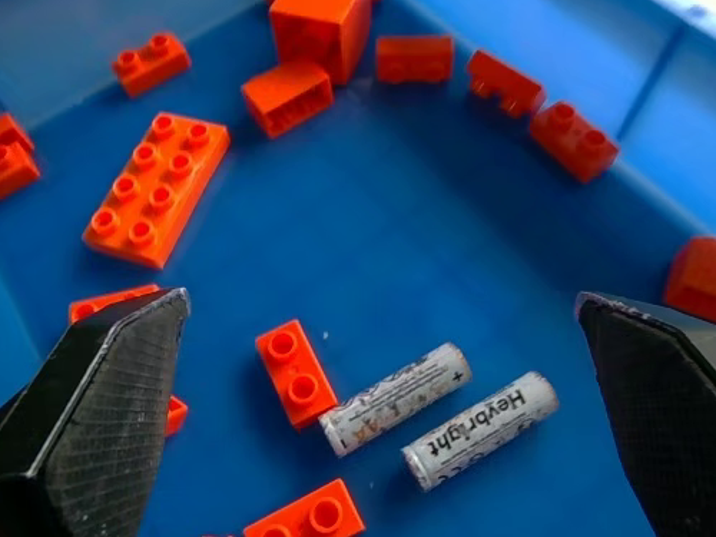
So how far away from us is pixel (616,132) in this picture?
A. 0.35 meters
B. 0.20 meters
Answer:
B
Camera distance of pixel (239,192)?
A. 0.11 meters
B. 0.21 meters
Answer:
B
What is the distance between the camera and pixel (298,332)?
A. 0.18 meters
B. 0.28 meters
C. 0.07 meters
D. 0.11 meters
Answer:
A
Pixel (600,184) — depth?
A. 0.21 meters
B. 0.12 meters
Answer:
A
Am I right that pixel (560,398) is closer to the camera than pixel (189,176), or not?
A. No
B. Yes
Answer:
B
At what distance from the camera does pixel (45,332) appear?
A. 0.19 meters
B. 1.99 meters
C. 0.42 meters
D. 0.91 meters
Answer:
A
